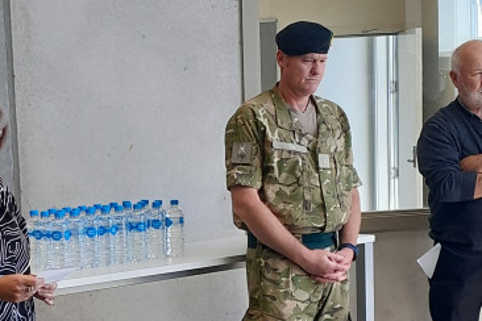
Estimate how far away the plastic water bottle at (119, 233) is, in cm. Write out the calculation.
Edges: (118, 203), (119, 264)
Actual size ≈ 22.4 cm
Apparent size = √((119 − 118)² + (264 − 203)²) = 61 px
Focal length ≈ 1030 px
Distance = focal length × actual size / apparent size = 1030 × 22.4 / 61 = 378.2 cm
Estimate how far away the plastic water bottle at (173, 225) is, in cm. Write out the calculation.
Edges: (173, 199), (174, 257)
Actual size ≈ 22.1 cm
Apparent size = √((174 − 173)² + (257 − 199)²) = 58 px
Distance = focal length × actual size / apparent size = 1030 × 22.1 / 58 = 392.5 cm
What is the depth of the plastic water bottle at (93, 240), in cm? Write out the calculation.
Edges: (92, 206), (93, 267)
Actual size ≈ 21.8 cm
Apparent size = √((93 − 92)² + (267 − 206)²) = 61 px
Distance = focal length × actual size / apparent size = 1030 × 21.8 / 61 = 368.1 cm
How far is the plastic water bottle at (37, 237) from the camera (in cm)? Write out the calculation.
Edges: (35, 209), (39, 272)
Actual size ≈ 21.8 cm
Apparent size = √((39 − 35)² + (272 − 209)²) = 63 px
Distance = focal length × actual size / apparent size = 1030 × 21.8 / 63 = 356.4 cm
